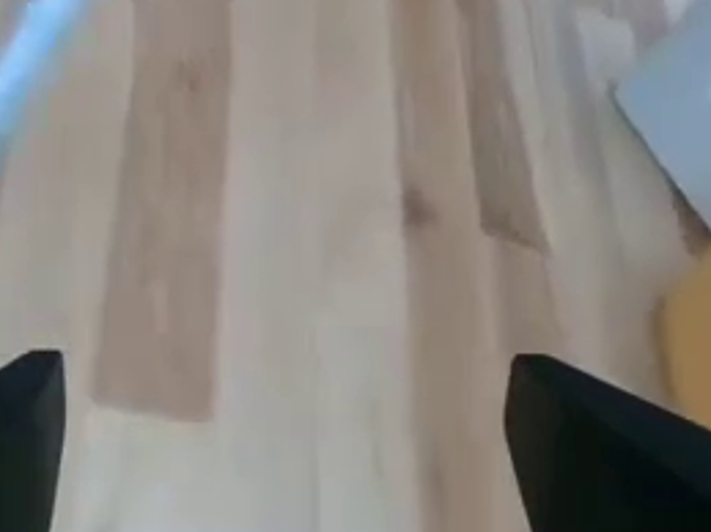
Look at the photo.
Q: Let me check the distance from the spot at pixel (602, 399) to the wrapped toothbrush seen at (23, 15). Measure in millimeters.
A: It's about 329 mm.
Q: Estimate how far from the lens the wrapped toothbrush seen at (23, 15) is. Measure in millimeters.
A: It's 355 mm away.
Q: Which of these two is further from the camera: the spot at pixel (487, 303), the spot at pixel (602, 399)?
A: The spot at pixel (487, 303) is the more distant one.
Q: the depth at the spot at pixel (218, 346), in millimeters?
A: Approximately 337 mm.
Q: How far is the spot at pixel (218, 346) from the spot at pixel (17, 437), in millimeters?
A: About 255 mm.
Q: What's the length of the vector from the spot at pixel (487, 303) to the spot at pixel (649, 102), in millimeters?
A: About 182 mm apart.
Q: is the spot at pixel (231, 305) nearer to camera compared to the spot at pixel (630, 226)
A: yes
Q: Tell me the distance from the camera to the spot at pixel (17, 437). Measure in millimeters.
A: Approximately 83 mm.
